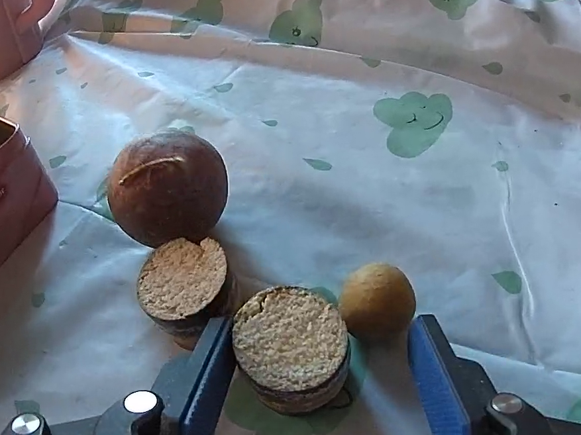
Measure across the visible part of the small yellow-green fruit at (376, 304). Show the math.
Physical size ~ 2.5 cm
Edge pixels: (364, 266), (388, 338)
Size in the image = sqrt((388 - 364)**2 + (338 - 266)**2) = 76 px
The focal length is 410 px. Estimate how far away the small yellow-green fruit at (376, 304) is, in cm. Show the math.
Depth = focal length * physical size / size in the image = 410 * 2.5 / 76 = 13.5 cm
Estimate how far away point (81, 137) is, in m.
0.23
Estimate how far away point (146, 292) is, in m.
0.12
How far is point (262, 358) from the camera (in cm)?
10.4
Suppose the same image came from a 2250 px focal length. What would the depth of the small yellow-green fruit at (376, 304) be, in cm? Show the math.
Depth = focal length * physical size / size in the image = 2250 * 2.5 / 76 = 74.0 cm
